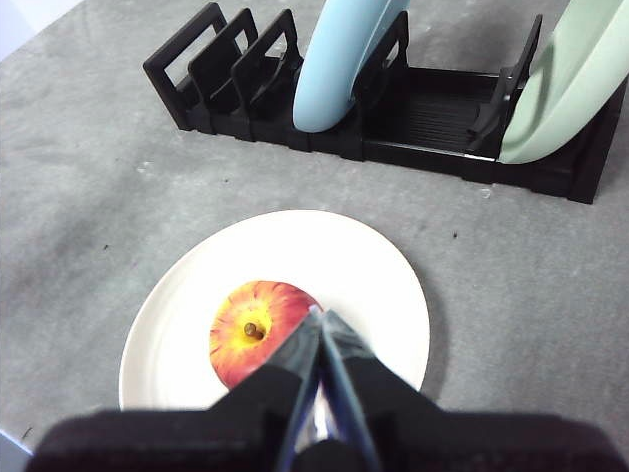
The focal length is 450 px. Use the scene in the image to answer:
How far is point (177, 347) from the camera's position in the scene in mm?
316

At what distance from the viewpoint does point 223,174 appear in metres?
0.431

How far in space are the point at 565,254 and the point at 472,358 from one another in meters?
0.097

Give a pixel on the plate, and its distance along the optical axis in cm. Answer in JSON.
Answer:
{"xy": [364, 278], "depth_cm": 31.3}

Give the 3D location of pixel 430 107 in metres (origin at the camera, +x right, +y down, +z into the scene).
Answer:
(0.106, -0.118, 0.413)

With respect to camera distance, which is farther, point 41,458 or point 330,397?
point 330,397

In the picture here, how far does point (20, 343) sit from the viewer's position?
0.363 metres

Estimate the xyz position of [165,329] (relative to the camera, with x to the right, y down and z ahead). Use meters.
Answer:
(-0.105, 0.066, 0.322)

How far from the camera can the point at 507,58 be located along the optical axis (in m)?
0.437

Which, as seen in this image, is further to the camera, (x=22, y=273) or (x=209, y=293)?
(x=22, y=273)

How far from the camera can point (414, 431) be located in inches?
2.16

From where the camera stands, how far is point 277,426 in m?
0.068

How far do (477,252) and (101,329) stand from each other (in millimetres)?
287

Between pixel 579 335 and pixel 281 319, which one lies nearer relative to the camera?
pixel 281 319

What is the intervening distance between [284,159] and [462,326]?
0.740 ft

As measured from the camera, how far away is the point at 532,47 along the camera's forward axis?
13.74 inches

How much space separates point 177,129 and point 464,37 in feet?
1.055

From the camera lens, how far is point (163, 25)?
0.669 metres
